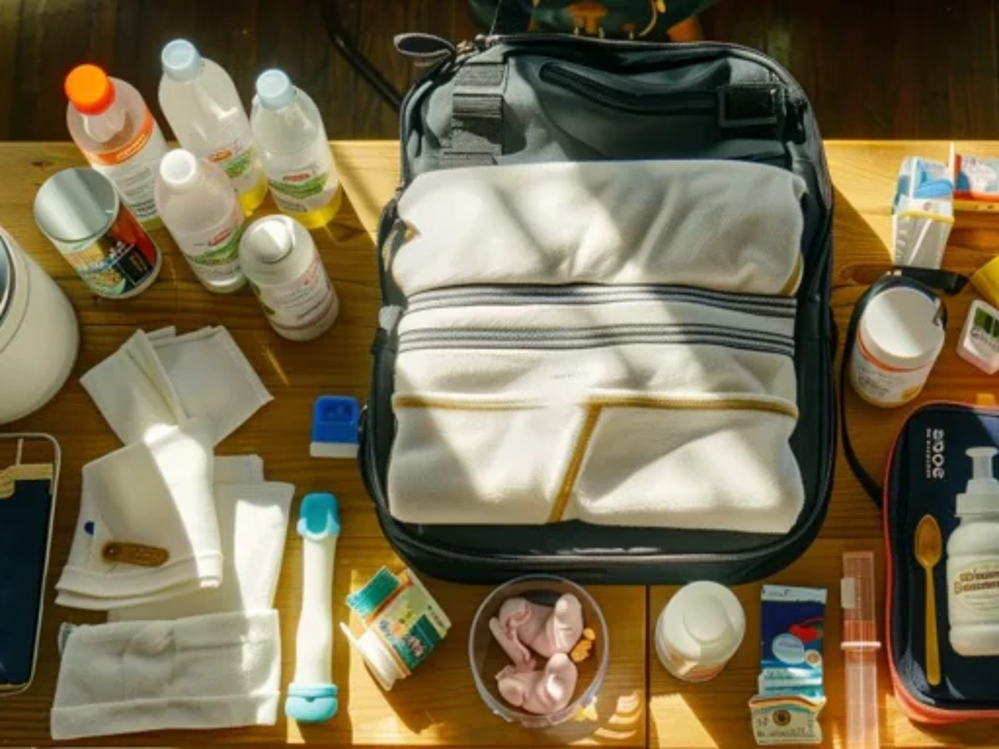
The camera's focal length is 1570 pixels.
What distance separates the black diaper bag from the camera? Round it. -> 1.2 m
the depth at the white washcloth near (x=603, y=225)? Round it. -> 1.2 m
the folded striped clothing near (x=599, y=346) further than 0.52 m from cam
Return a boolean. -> True
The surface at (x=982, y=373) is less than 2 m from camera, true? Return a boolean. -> True
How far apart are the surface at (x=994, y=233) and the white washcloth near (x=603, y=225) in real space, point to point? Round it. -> 0.4 m
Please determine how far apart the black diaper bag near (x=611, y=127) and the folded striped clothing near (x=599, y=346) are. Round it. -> 0.2 m
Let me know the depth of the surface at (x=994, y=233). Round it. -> 1.3 m
